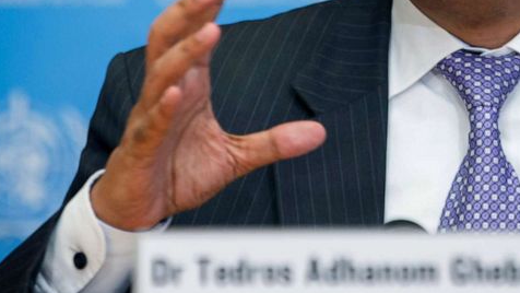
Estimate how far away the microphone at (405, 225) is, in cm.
461.3
